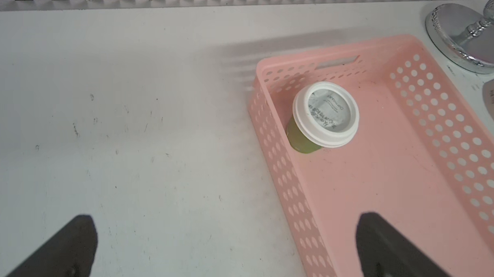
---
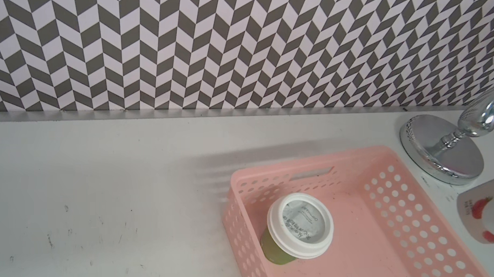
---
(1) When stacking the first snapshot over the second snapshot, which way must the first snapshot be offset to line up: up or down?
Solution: Down.
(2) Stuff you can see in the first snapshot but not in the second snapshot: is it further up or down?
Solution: Down.
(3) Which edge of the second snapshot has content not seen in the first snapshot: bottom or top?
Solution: Top.
